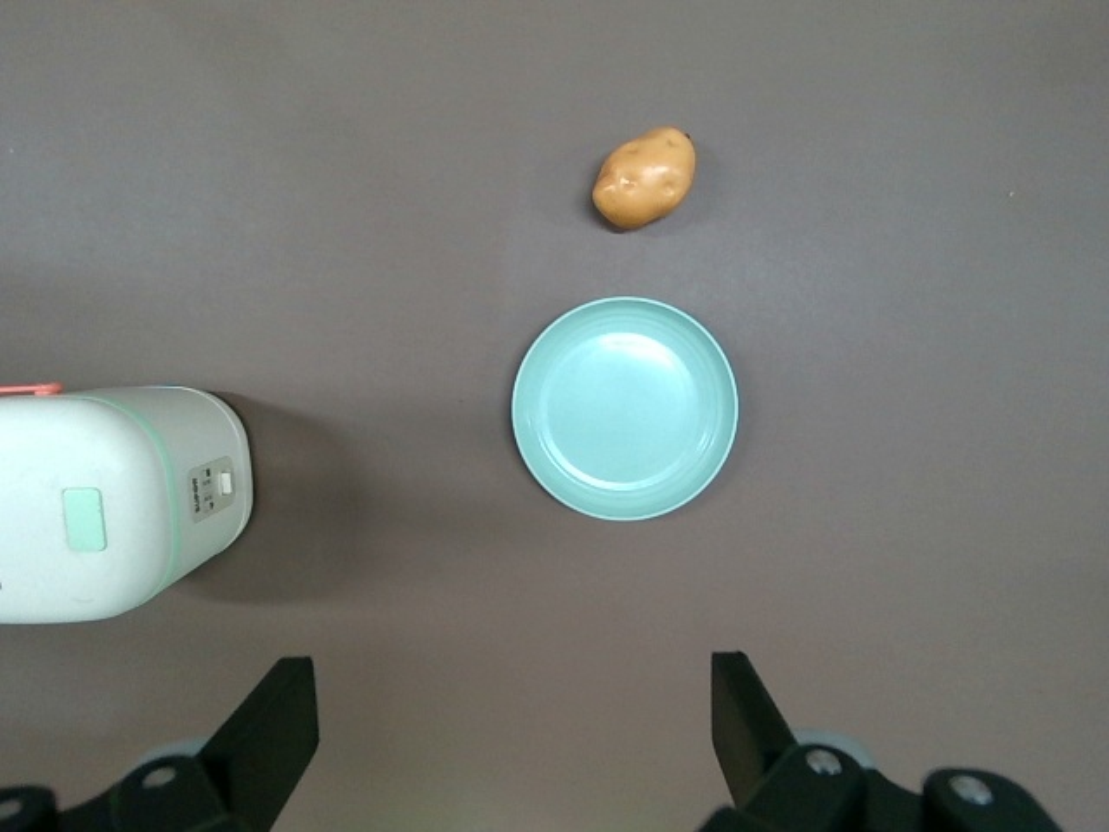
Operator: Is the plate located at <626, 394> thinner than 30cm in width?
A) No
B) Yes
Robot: B)
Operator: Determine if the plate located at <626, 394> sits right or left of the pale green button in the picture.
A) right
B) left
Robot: A)
